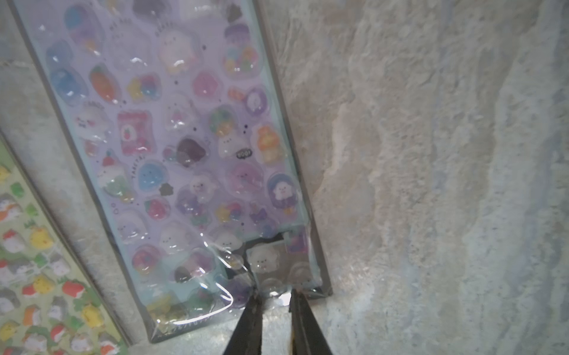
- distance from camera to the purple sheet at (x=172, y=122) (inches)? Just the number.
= 3.3
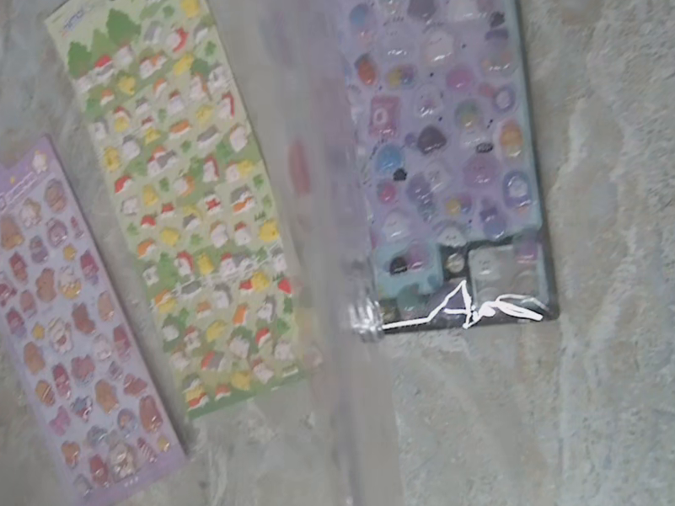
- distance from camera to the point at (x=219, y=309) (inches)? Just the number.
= 11.8
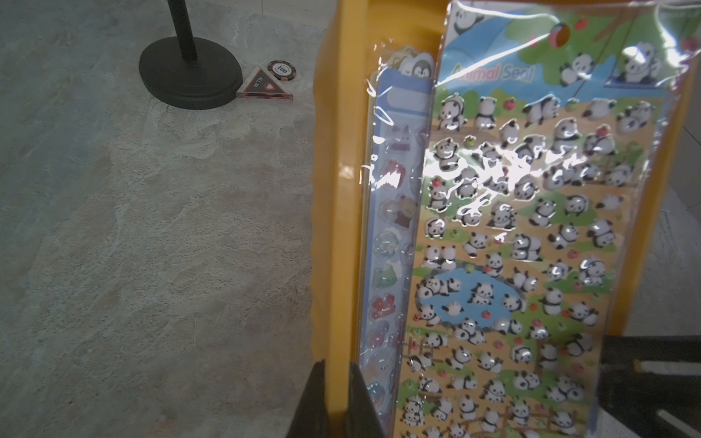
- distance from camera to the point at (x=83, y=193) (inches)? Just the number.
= 8.1
